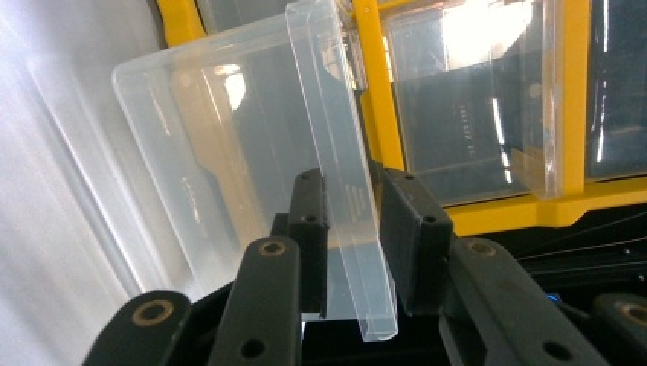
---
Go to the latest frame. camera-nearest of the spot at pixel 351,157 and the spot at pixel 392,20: spot at pixel 351,157
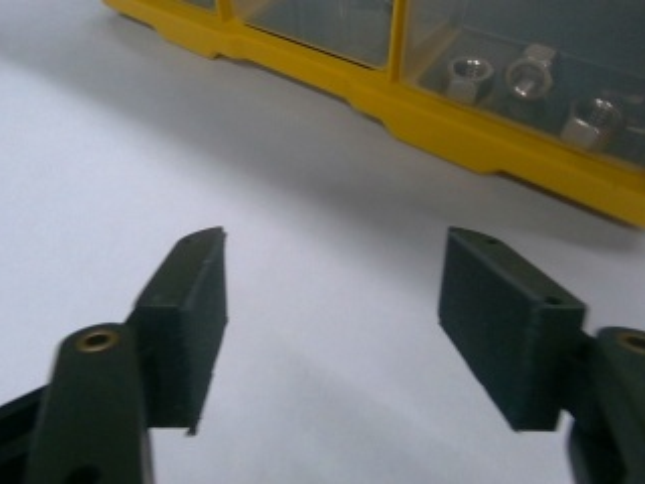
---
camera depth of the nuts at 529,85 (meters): 0.181
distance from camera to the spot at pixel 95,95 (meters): 0.271
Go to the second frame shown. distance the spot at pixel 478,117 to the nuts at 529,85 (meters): 0.026
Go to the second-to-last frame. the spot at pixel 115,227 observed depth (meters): 0.135
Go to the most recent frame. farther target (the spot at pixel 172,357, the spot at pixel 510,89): spot at pixel 510,89
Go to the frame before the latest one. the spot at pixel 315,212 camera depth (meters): 0.081
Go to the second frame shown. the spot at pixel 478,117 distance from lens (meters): 0.203
